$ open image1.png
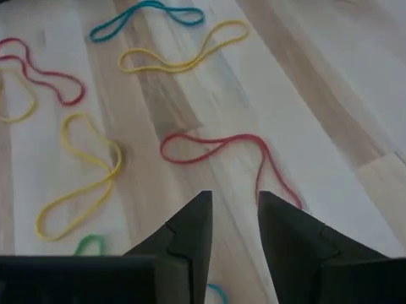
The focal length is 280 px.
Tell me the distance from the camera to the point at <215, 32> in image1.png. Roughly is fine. Somewhere near 0.29m.
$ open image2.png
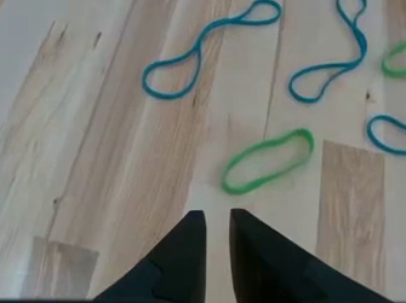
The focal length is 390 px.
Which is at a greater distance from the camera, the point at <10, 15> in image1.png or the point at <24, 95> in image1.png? I'd go with the point at <10, 15> in image1.png.
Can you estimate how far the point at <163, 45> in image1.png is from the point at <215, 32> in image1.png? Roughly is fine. My estimate is 0.06m.
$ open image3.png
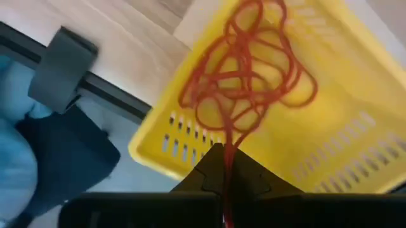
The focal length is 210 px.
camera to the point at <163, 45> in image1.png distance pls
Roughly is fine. It's about 0.29m away.
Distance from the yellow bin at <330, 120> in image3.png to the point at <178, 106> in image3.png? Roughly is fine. Around 0.12m.
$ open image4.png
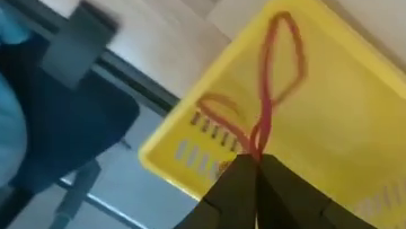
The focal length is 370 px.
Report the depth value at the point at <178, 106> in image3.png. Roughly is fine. The depth is 0.15m.
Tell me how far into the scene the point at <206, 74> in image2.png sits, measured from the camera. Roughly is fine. Close to 0.30m.
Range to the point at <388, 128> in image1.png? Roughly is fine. Close to 0.22m.
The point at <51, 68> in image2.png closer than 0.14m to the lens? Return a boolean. false
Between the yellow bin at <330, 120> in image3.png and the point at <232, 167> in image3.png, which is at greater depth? It would be the yellow bin at <330, 120> in image3.png.
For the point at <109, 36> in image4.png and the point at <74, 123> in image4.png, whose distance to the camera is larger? The point at <74, 123> in image4.png is further away.
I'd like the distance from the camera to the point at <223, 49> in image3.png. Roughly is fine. About 0.14m.
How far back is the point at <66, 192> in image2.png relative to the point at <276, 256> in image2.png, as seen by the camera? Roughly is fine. Around 0.17m, I think.
